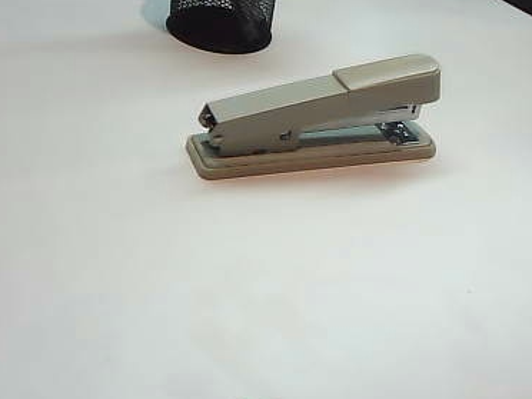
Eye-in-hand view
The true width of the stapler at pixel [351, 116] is 5.2 centimeters.
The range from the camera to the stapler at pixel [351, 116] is 37.9 centimeters.
